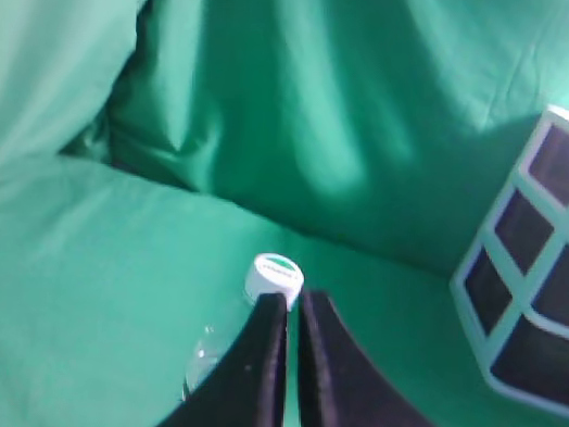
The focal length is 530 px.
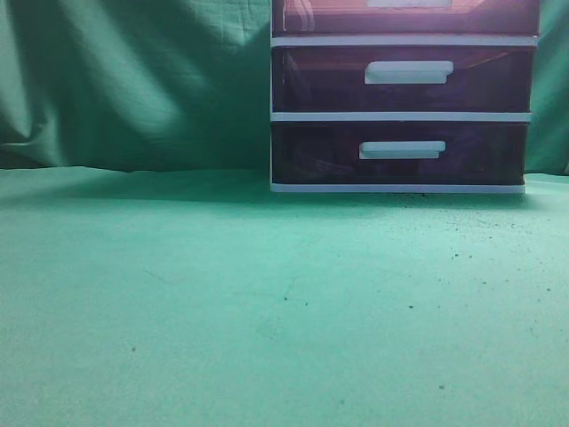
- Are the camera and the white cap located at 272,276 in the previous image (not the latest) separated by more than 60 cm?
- No
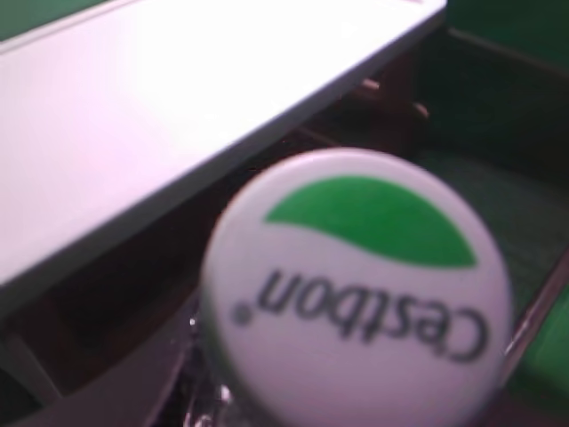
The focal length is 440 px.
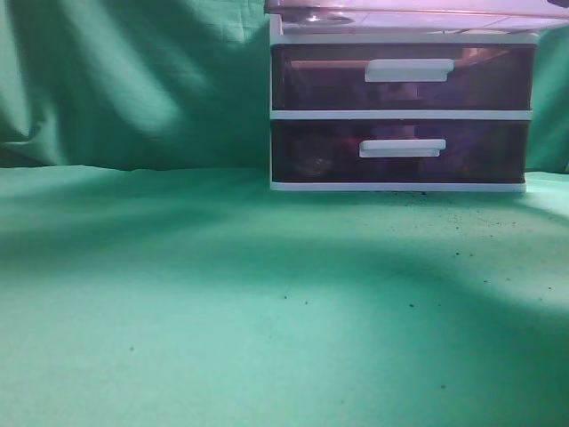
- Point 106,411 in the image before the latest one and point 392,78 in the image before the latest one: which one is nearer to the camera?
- Point 106,411 in the image before the latest one, by the look of it.
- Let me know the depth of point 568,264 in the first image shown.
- Close to 54.1 cm.
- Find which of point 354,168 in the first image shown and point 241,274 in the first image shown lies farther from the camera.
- I'd go with point 354,168 in the first image shown.
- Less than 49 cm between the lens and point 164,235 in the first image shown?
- No
